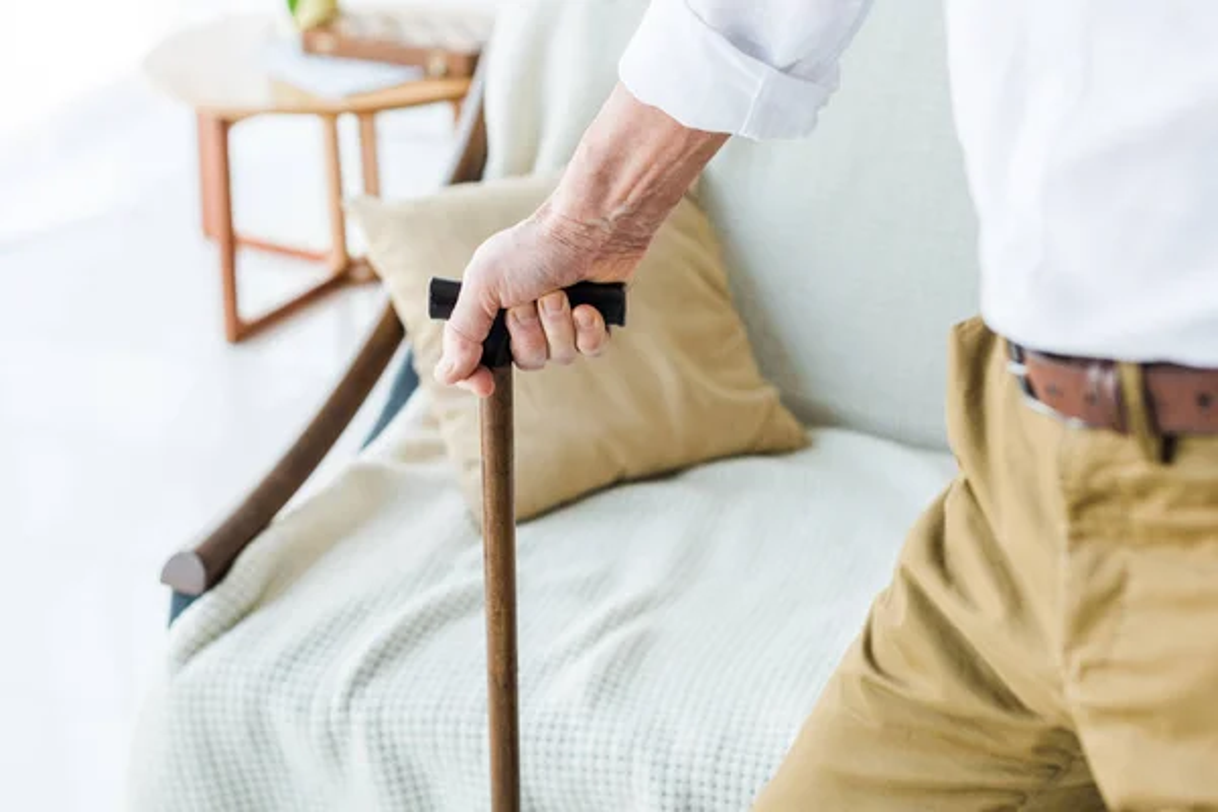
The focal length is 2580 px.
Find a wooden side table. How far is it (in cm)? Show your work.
Position in the image: (250, 94)
Endpoints: (222, 21), (323, 293)
Size in the image = sqrt((323 - 222)**2 + (293 - 21)**2) = 290 px
True size ~ 34.1 cm
Depth = focal length * true size / size in the image = 2580 * 34.1 / 290 = 303.4 cm
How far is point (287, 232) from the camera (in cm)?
358.3
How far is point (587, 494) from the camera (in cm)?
214.3
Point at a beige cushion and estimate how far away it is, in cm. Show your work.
Position in the image: (607, 396)
Endpoints: (356, 218), (790, 449)
Size in the image = sqrt((790 - 356)**2 + (449 - 218)**2) = 492 px
True size ~ 41.2 cm
Depth = focal length * true size / size in the image = 2580 * 41.2 / 492 = 216.0 cm
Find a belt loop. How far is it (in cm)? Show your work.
Position in the image: (1141, 415)
Endpoints: (1123, 362), (1158, 463)
Size in the image = sqrt((1158 - 1123)**2 + (463 - 362)**2) = 107 px
True size ~ 5.8 cm
Depth = focal length * true size / size in the image = 2580 * 5.8 / 107 = 139.9 cm
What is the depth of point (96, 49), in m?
3.77
